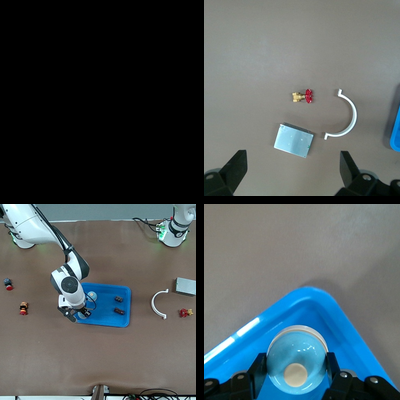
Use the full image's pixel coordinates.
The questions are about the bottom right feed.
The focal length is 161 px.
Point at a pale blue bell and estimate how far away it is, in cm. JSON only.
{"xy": [296, 361], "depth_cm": 13.5}
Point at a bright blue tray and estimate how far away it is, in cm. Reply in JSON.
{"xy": [339, 315], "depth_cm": 17.6}
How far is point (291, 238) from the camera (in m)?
0.199
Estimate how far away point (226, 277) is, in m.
0.207
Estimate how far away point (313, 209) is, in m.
0.194
